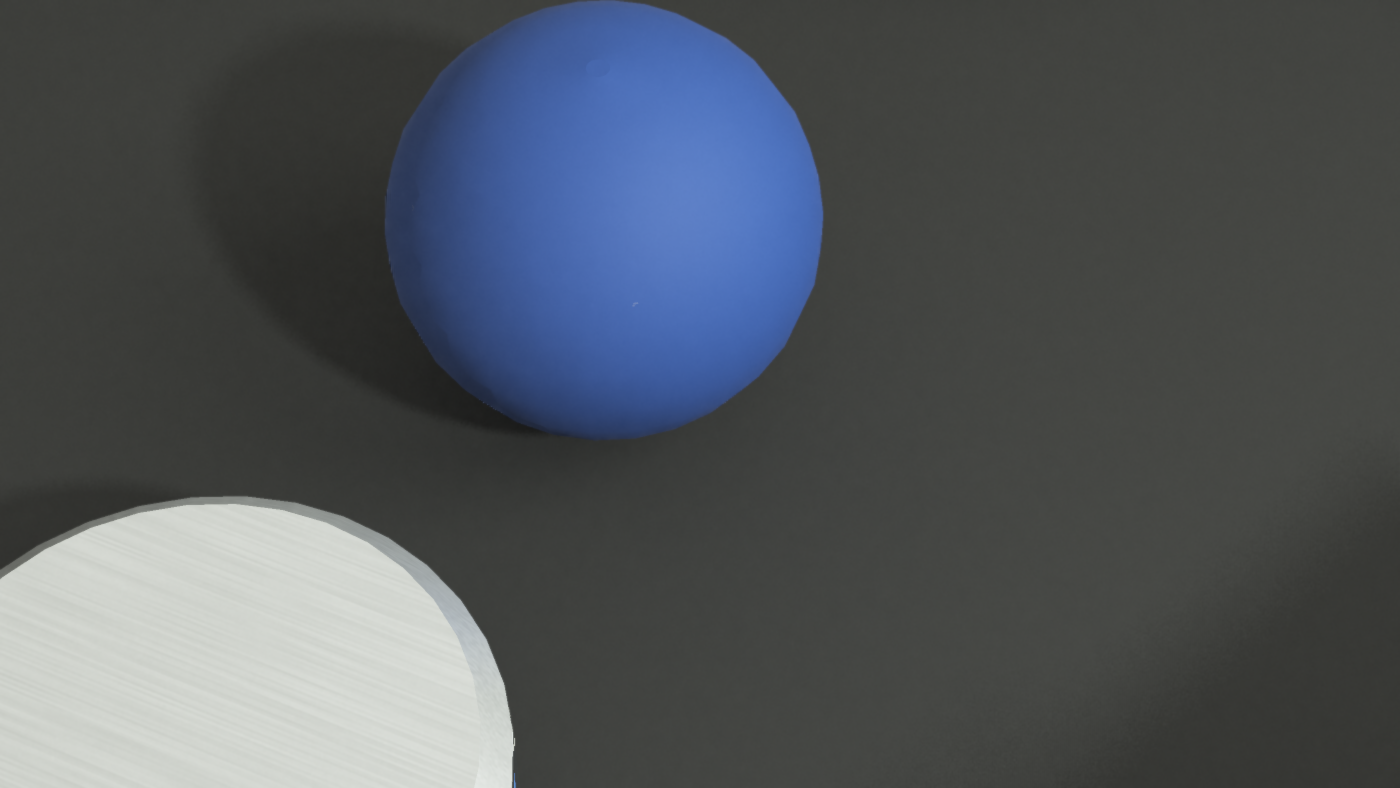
how far away is the point at (184, 638) from the camera in this shot
Measure in centimetres. Answer: 32.1
How much distance lies between the ball at (603, 220) and the point at (374, 756), point to point, in centimetres? Answer: 8.0
What's the camera depth reading for the ball at (603, 220), in centimetres? Answer: 33.4
Guess how far the point at (374, 756) is from the lens. Measure in centimetres. Answer: 31.1
what is the distance from camera to the point at (680, 3) minus the distance to the point at (241, 458)
Measure in centimetres. Answer: 6.1
